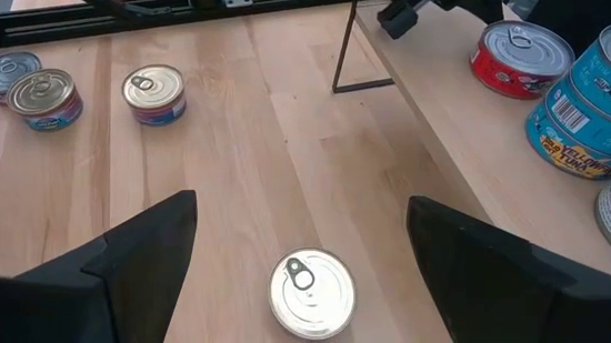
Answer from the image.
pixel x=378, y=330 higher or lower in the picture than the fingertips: lower
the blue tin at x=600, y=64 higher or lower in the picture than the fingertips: higher
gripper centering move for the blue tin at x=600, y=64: right 222 millimeters, up 20 millimeters
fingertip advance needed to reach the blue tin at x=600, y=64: 161 millimeters
